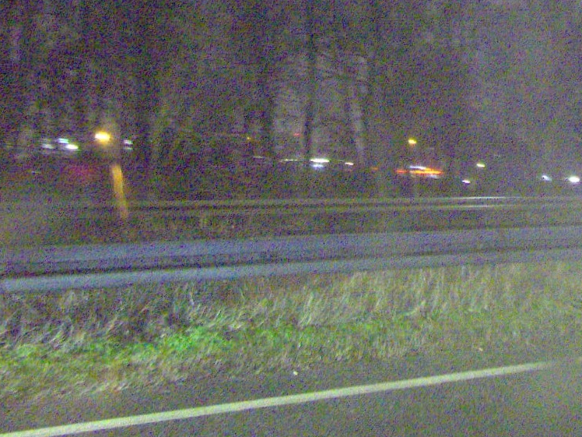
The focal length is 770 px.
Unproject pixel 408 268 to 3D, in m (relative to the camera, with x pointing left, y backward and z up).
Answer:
(-1.08, -7.02, -0.44)

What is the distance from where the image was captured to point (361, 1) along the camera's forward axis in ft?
81.6

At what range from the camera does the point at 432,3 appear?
2192cm

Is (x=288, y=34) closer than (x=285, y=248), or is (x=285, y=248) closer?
(x=285, y=248)

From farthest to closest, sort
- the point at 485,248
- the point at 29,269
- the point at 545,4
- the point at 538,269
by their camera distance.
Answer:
the point at 545,4, the point at 538,269, the point at 485,248, the point at 29,269

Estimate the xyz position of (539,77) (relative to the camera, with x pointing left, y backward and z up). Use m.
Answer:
(-7.15, -21.13, 3.87)

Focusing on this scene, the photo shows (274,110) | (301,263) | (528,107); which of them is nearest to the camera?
(301,263)

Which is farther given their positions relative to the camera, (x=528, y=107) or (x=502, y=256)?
(x=528, y=107)

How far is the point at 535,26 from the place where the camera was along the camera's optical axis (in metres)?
21.7

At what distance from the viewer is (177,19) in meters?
18.6

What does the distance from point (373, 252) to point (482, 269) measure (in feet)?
4.81

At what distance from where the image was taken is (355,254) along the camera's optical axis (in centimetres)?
638

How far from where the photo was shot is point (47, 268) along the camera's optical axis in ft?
18.9

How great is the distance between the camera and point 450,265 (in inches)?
282

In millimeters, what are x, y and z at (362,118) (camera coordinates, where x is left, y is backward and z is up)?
(-2372, -25448, 3157)

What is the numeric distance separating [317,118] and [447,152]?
44.3 ft

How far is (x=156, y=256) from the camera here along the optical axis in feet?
19.8

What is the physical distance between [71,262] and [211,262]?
0.95 metres

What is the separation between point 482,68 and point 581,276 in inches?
570

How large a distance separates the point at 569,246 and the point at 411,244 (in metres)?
1.65

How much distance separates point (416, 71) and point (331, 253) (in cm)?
1818

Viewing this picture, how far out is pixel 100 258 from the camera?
588cm

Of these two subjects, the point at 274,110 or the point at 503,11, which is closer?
the point at 503,11
